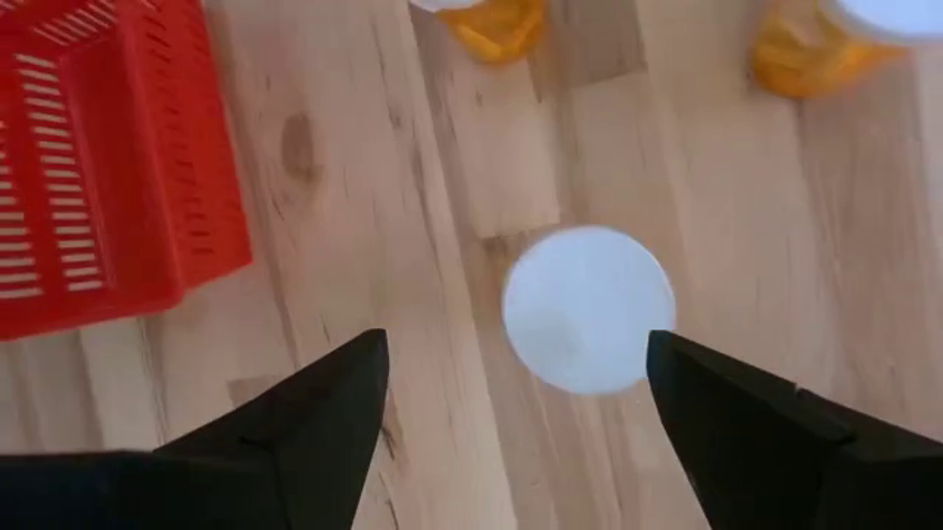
**Is the red basket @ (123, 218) located on the left relative to the gripper in this image?**
yes

**Which way should the end effector shift to line up with the round white cap @ (587, 289), left or right?**
Looks like right.

**What advance is still needed to bring the fingertips level with the orange bottle @ (495, 27)? (Unit: inches) Roughly is fine.**
Approximately 4 in.

**What is the two-direction offset between the gripper axis and the orange bottle @ (495, 27)? (Unit: inches) Roughly is fine.**
Move 0 in to the left and 3 in up.

